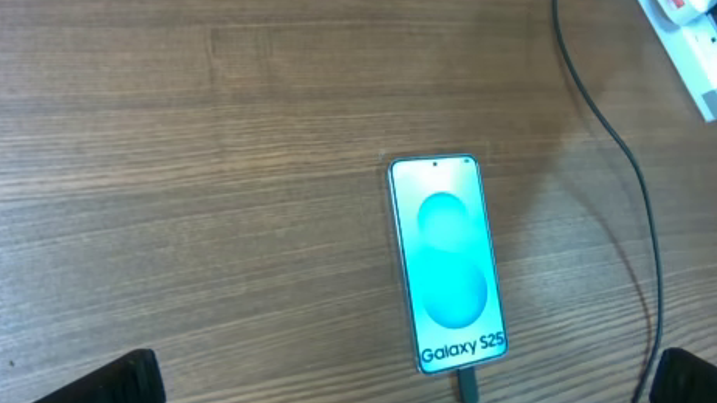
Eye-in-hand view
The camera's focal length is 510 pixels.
Q1. From the camera, how far is the spot at (14, 267)?
[1] 106.0 centimetres [2] 14.3 centimetres [3] 27.9 centimetres [4] 54.4 centimetres
A1. 3

Q2. Which is further off, the spot at (138, 259) or the spot at (638, 58)?
[1] the spot at (638, 58) [2] the spot at (138, 259)
A2. 1

Q3. Please identify which of the spot at (416, 394) and the spot at (433, 30) is nearest the camera.
[1] the spot at (433, 30) [2] the spot at (416, 394)
A3. 2

Q4. is the spot at (469, 30) closer than 60 centimetres to the camera
[1] Yes [2] No
A4. 1

Q5. Need depth of the spot at (255, 347) from the camera.
[1] 16.7 centimetres [2] 9.1 centimetres [3] 30.6 centimetres [4] 56.1 centimetres
A5. 3

Q6. Estimate how far the spot at (416, 394) lies from the spot at (138, 259) in the physical scene.
[1] 19.0 centimetres [2] 9.1 centimetres
A6. 1

Q7. What's the spatial distance between the spot at (433, 30) and the spot at (469, 30)?
[1] 3.2 centimetres [2] 1.2 centimetres [3] 1.9 centimetres [4] 0.7 centimetres
A7. 1

Q8. how far the spot at (14, 267) from the spot at (255, 347)
[1] 24.9 centimetres [2] 3.6 centimetres [3] 13.1 centimetres [4] 6.9 centimetres
A8. 3

